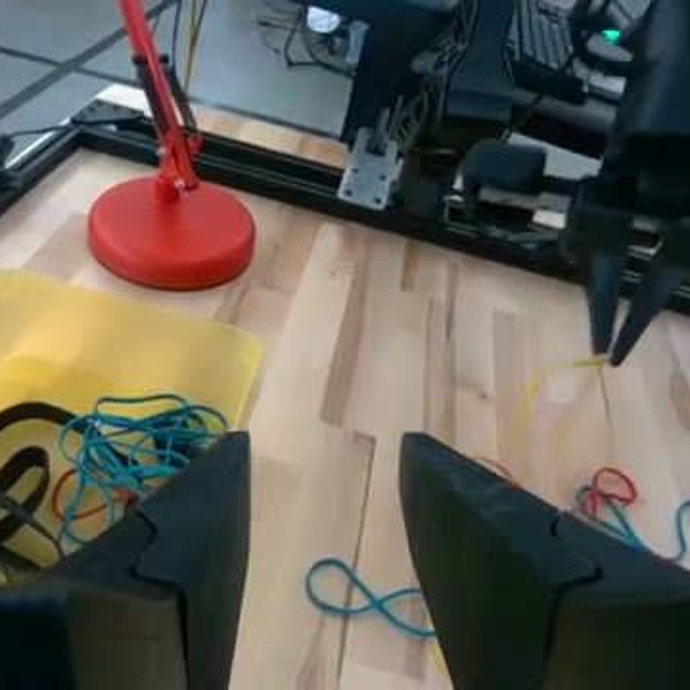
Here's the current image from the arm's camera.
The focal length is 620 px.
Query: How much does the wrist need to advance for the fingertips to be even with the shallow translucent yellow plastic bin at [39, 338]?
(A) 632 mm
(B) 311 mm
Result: (B) 311 mm
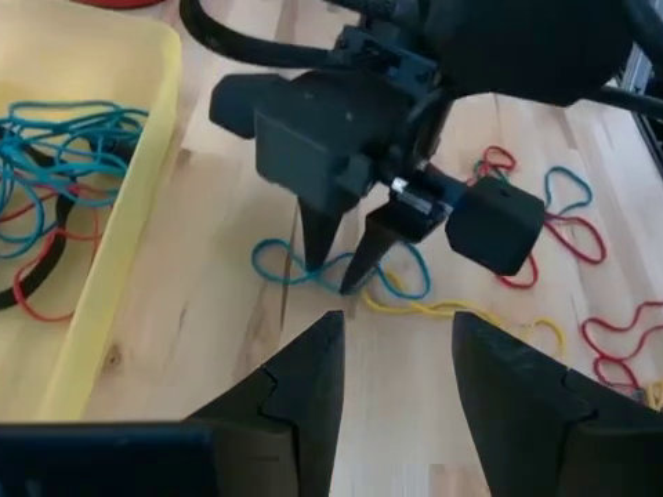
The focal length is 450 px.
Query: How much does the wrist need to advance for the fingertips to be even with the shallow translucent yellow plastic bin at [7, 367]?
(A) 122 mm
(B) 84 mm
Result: (B) 84 mm
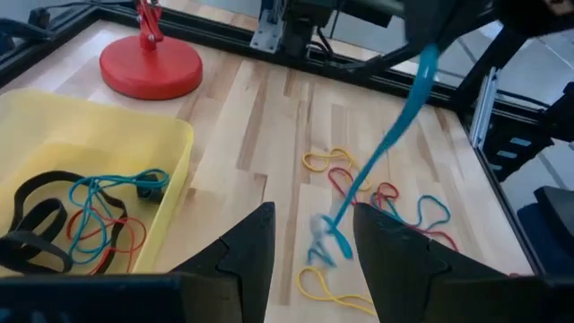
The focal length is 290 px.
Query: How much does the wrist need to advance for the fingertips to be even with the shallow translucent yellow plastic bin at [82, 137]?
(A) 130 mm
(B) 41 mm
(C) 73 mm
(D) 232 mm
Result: (D) 232 mm
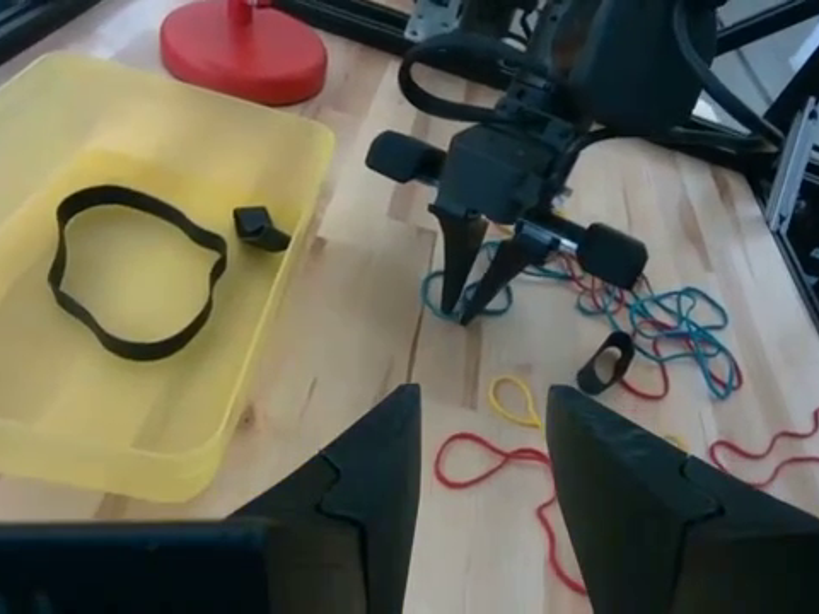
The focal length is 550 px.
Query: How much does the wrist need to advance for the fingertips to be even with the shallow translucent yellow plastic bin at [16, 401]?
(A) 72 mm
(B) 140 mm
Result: (B) 140 mm
